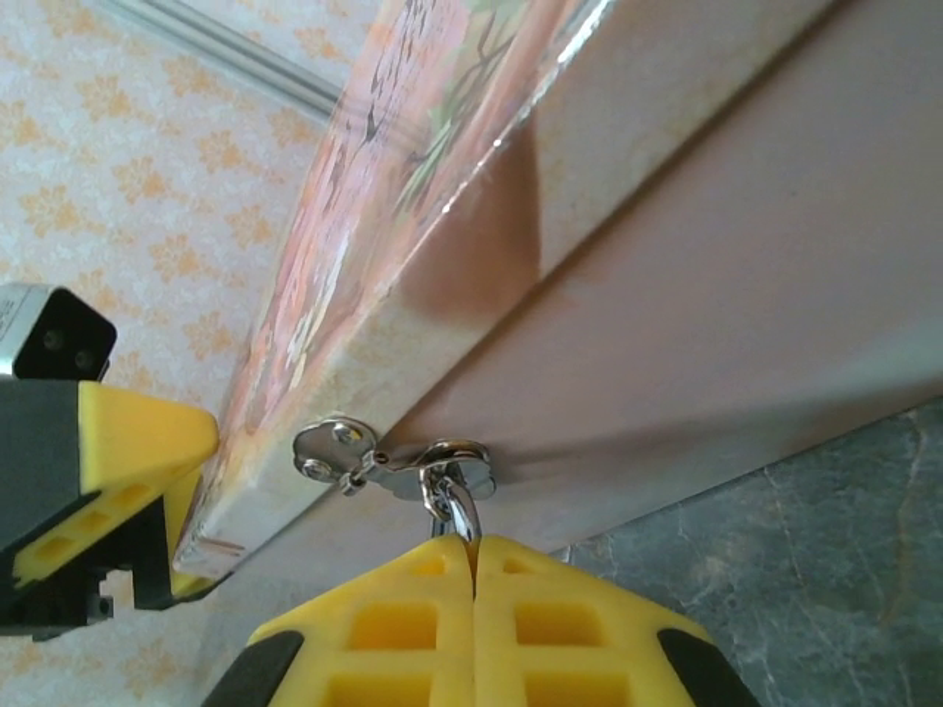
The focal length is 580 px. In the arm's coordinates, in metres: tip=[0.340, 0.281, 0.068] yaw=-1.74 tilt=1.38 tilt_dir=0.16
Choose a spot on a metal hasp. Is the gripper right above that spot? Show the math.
Metal hasp: at (335, 449)
Where the gripper would land: (700, 617)
Error right in the picture ≈ -0.005 m
Error up in the picture ≈ 0.015 m
Picture right, in the arm's axes = (cos(yaw), sin(yaw)) = (cos(-1.74), sin(-1.74)) = (-0.168, -0.986)
Picture up, in the arm's axes = (-sin(yaw), cos(yaw)) = (0.986, -0.168)
Move = error right * picture right + error up * picture up = -0.005 * (-0.168, -0.986) + 0.015 * (0.986, -0.168) = (0.016, 0.002) m
New position = tip + move = (0.340, 0.281) + (0.016, 0.002) = (0.356, 0.283) m
Length of the move = sqrt(0.016^2 + 0.002^2) = 0.016 m
Lined up (within 0.02 m)? 0.016 < 0.02, so yes
